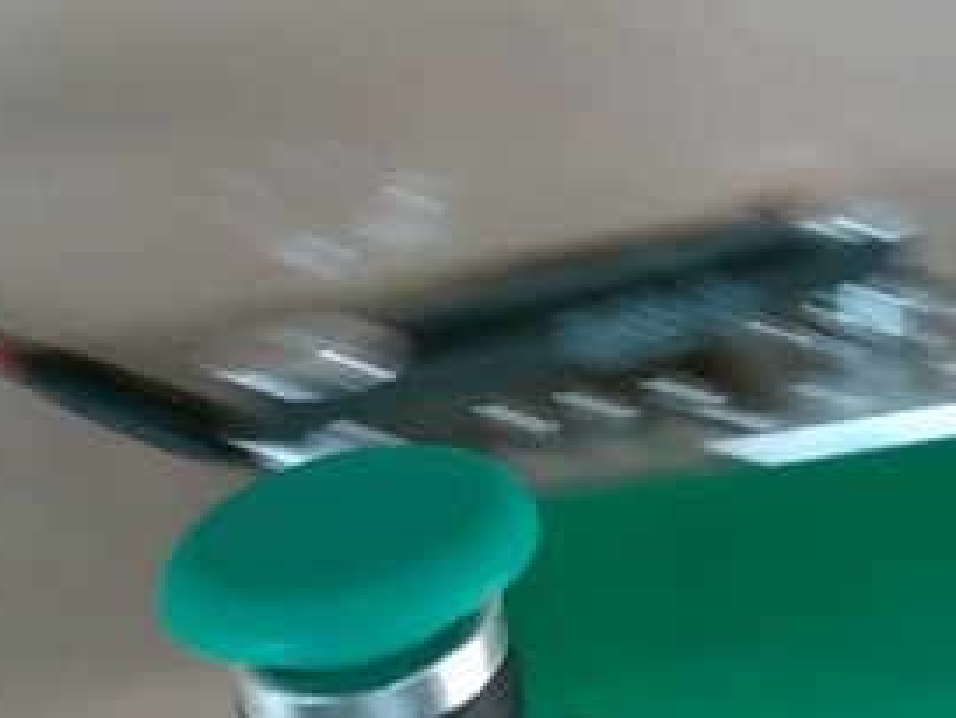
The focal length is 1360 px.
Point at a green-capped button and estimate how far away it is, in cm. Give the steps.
Location: (341, 562)
Edges: (167, 618), (532, 505)
Size in the image = sqrt((532 - 167)^2 + (618 - 505)^2) = 382 px
Real size: about 3.8 cm
Depth = focal length * real size / size in the image = 1360 * 3.8 / 382 = 13.5 cm
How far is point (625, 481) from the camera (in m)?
0.229
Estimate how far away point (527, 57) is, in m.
0.273
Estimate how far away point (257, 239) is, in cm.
28.5
